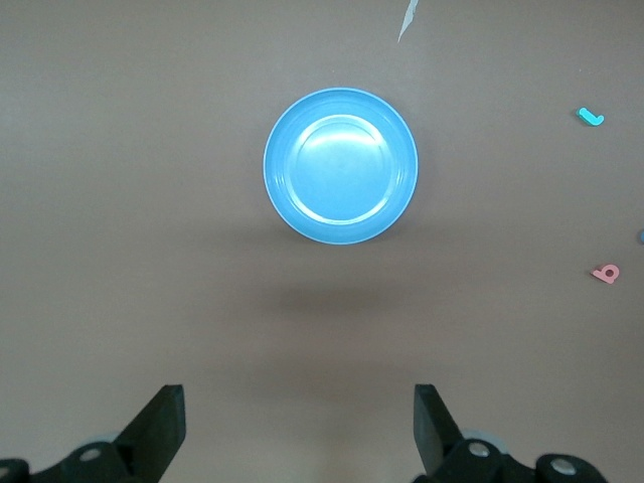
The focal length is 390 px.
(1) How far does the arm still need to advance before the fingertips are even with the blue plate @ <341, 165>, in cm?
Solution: Approx. 36.5 centimetres.
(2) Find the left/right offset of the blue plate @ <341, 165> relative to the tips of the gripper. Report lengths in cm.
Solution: 3.1 centimetres to the right, roughly.
